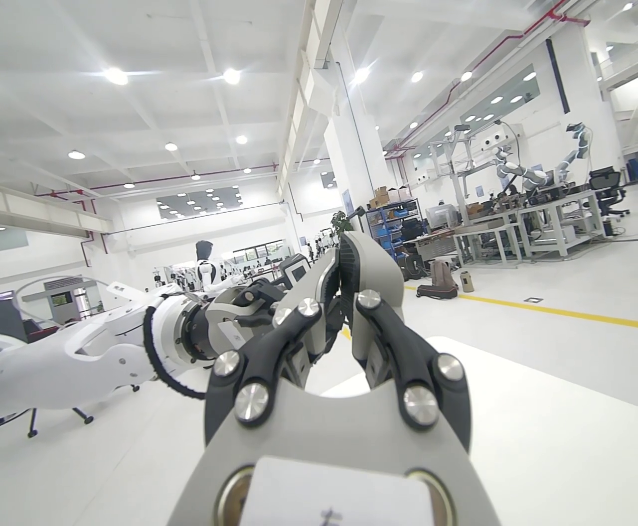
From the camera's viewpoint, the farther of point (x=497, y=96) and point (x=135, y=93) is point (x=497, y=96).
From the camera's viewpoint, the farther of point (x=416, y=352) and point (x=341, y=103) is point (x=341, y=103).
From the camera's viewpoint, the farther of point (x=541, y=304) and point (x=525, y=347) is point (x=541, y=304).
